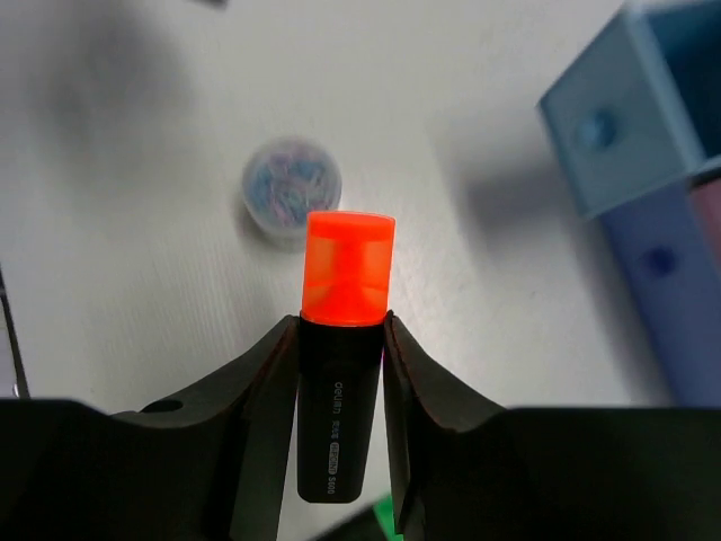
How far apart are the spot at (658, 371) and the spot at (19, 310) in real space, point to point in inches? 17.4 inches
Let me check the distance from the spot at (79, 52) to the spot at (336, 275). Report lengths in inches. 12.1 inches
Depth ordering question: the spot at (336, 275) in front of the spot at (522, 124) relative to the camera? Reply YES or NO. YES
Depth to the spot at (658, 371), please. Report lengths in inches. 12.6 inches
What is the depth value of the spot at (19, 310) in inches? 11.0 inches
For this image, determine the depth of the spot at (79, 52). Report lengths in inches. 12.2 inches
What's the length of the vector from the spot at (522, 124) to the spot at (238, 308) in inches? 9.9 inches
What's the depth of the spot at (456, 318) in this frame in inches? 12.2 inches
